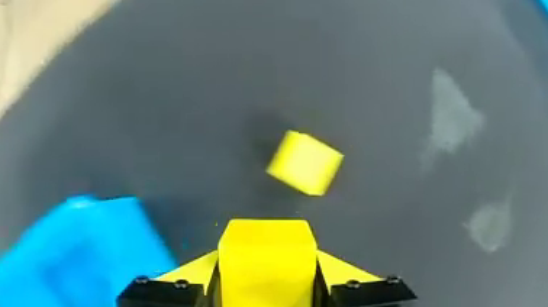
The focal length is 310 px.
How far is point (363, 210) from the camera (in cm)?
20.9
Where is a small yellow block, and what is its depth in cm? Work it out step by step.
Pixel: (305, 162)
Edges: (278, 150), (333, 177)
Size in the image = √((333 - 278)² + (177 - 150)²) = 61 px
Actual size ≈ 3.8 cm
Depth = focal length × actual size / size in the image = 310 × 3.8 / 61 = 19.3 cm
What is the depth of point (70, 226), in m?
0.169
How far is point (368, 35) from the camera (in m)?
0.219
